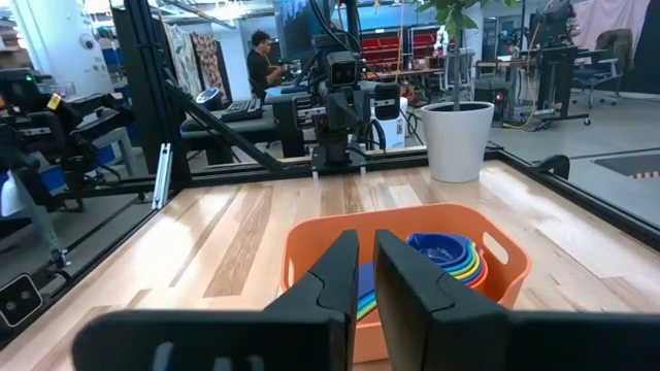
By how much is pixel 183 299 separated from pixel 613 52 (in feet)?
19.598

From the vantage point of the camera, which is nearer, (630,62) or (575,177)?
(575,177)

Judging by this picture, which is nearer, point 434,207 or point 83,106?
point 434,207

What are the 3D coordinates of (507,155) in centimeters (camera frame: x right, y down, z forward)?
(38.5, -7.6, 73.8)

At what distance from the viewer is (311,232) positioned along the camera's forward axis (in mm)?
390

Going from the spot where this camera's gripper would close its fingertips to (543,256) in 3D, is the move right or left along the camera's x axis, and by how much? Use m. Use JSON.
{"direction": "right", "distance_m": 0.248}

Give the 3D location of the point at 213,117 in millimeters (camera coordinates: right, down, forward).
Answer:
(-264, -158, 739)

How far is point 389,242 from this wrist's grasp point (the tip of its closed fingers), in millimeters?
16

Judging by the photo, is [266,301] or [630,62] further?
[630,62]

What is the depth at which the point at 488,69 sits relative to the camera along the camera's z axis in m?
4.650

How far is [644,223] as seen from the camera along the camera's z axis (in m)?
0.429

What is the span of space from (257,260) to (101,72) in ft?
13.068

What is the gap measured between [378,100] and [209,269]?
1.283ft

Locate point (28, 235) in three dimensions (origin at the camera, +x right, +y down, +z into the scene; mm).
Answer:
(-2406, 361, 2618)

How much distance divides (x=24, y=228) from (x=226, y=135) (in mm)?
3046

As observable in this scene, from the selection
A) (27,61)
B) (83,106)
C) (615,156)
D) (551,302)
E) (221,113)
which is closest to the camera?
(551,302)

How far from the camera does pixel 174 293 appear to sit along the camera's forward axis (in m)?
0.407

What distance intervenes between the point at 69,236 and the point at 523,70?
17.555 ft

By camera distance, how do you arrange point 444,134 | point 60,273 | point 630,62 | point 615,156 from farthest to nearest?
point 630,62 → point 615,156 → point 444,134 → point 60,273

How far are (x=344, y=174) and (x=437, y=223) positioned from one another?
392 millimetres

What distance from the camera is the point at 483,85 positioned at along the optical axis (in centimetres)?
469.9

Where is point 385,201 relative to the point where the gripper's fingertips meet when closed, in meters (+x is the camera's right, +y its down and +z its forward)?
(0.083, 0.003, 0.500)

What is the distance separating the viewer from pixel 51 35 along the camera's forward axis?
119.53 inches

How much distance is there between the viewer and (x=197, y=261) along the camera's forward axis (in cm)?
47.0

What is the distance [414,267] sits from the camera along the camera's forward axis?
3.05 inches

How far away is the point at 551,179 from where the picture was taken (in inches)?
23.33

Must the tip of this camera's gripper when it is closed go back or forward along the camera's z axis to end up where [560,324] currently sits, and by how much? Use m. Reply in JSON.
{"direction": "back", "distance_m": 0.075}
